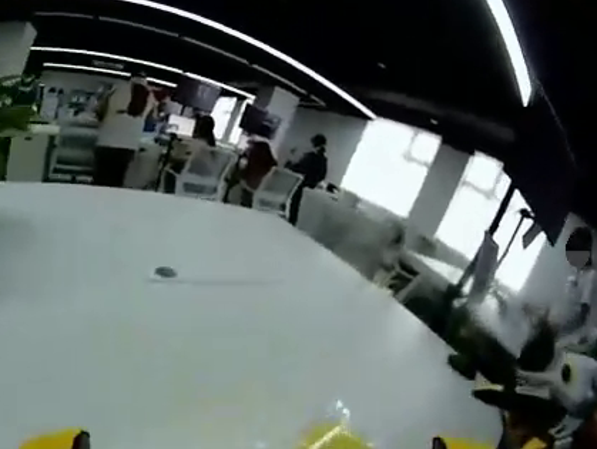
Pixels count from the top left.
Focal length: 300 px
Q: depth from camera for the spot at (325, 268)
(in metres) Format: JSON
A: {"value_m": 0.887}
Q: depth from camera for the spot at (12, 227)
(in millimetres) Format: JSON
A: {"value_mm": 395}
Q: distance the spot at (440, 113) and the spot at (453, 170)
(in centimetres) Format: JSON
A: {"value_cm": 103.5}
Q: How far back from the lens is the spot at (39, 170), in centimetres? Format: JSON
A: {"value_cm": 203.6}
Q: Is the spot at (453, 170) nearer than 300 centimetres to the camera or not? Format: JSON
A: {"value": false}
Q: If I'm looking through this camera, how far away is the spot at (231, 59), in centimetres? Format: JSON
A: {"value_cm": 505.4}
